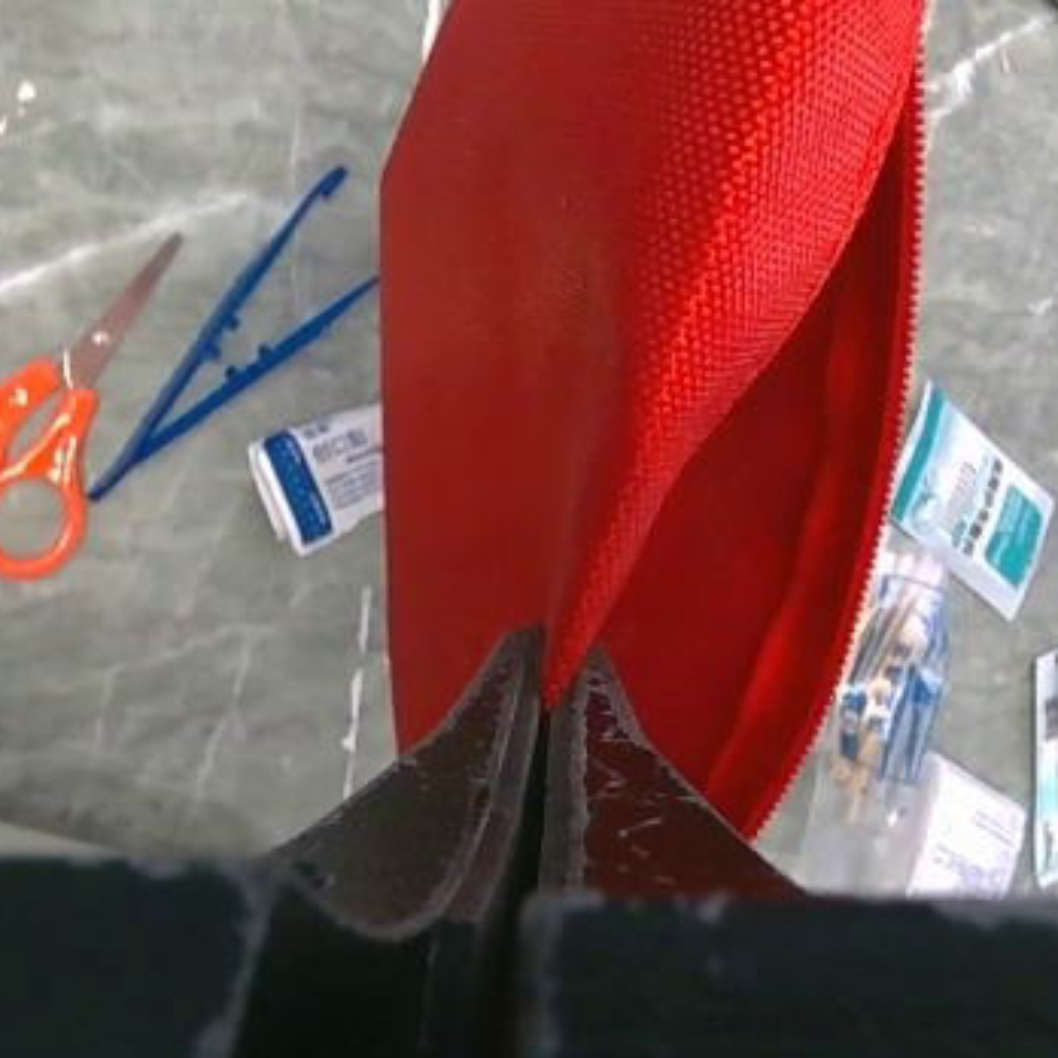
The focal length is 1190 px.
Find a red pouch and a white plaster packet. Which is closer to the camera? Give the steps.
Red pouch: at (655, 177), depth ≈ 11.1 cm
White plaster packet: at (317, 472), depth ≈ 30.9 cm
Compare the depths: 11.1 < 30.9
Closer to the camera: red pouch
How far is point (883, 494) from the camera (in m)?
0.16
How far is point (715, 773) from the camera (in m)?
0.18
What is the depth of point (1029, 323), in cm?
50.7
